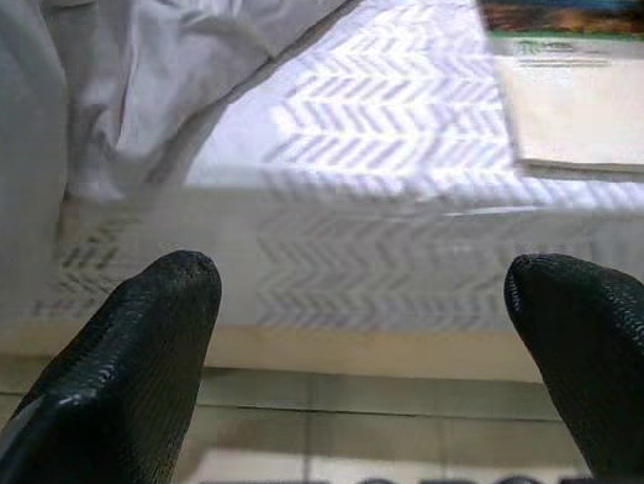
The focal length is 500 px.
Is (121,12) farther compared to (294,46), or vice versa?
(294,46)

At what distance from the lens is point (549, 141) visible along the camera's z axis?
0.403m

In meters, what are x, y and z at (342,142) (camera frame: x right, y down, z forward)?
(0.017, -0.081, 0.408)

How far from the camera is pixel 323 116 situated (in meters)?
0.420

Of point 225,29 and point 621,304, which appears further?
point 225,29

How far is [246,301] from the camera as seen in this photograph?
0.488 m

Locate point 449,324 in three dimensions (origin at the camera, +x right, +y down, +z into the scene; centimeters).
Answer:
(13.0, 8.3, 50.4)

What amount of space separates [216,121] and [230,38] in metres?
0.071

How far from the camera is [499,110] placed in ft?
1.405

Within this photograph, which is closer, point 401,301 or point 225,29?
point 225,29

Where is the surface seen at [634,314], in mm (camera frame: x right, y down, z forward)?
(44, 10, 69)

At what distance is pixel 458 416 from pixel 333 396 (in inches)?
7.11

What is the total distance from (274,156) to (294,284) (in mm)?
129

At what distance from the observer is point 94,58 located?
37.4cm

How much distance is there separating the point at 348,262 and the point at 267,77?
180 mm

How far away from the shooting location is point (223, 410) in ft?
2.314

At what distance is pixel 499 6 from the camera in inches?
20.77

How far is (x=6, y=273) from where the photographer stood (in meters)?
0.358

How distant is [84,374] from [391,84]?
423 mm

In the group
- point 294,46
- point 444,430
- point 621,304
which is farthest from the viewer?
point 444,430

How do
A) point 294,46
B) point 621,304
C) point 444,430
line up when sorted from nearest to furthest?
point 621,304 → point 294,46 → point 444,430

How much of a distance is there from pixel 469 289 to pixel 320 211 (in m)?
0.164

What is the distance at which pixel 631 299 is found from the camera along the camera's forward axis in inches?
2.84
